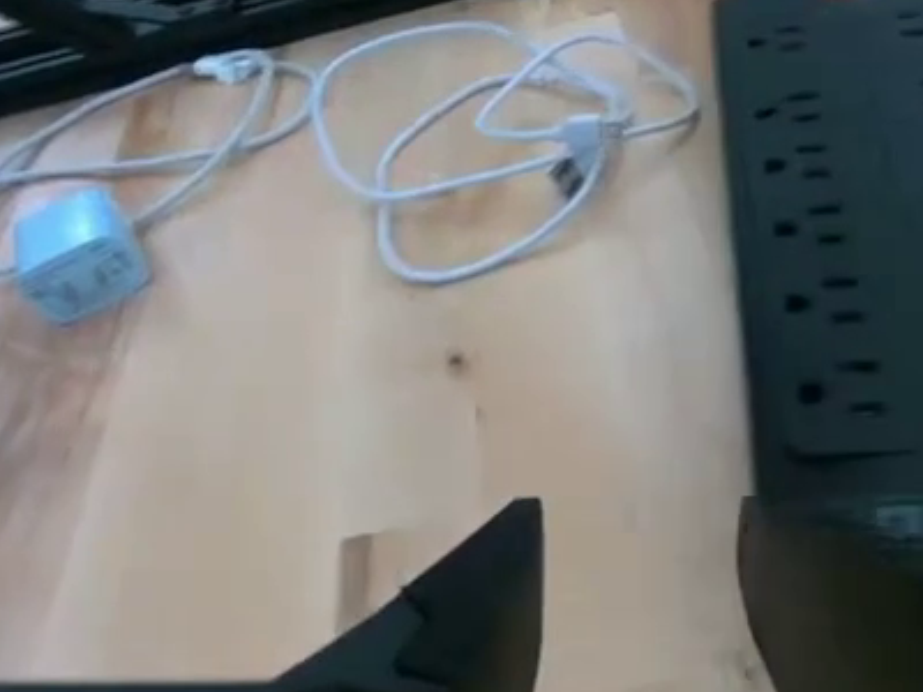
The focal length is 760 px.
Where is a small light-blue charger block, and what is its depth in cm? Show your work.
Location: (79, 252)
Edge pixels: (18, 284), (129, 229)
Span in pixels = sqrt((129 - 18)^2 + (284 - 229)^2) = 124 px
Actual span ≈ 4.6 cm
Depth = focal length * actual span / span in pixels = 760 * 4.6 / 124 = 28.2 cm
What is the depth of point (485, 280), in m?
0.276
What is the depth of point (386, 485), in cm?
22.8
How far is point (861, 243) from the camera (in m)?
0.225
